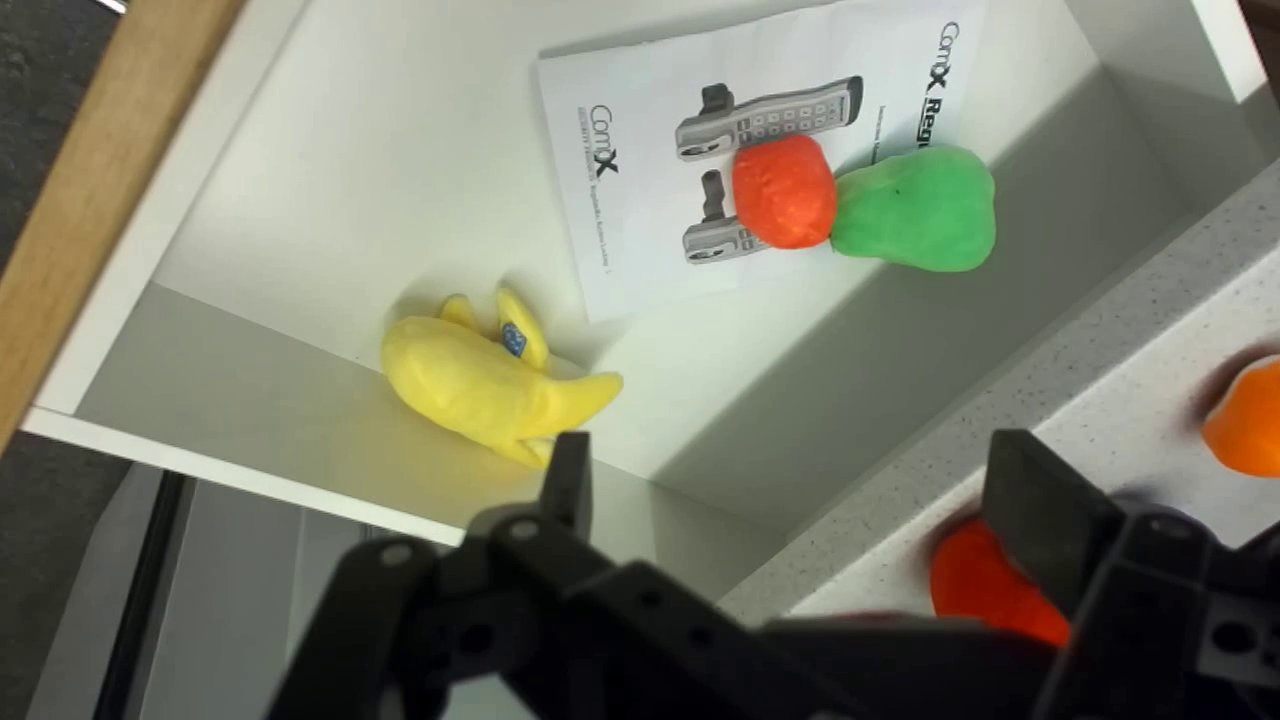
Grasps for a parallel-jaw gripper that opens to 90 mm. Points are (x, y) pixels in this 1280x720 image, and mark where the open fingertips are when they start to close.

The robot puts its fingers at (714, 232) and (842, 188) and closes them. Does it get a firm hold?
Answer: Yes

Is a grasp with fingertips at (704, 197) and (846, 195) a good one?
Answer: Yes

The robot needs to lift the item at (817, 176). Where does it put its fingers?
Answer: [[720, 233], [839, 138]]

